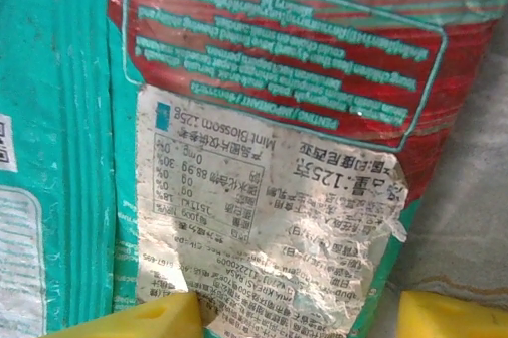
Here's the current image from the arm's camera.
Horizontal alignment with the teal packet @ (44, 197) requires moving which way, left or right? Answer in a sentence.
That's left.
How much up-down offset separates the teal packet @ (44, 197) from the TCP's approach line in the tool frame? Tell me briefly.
Estimate: 0.023 metres up.
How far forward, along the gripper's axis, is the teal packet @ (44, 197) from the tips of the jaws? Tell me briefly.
About 0.014 metres, forward only.
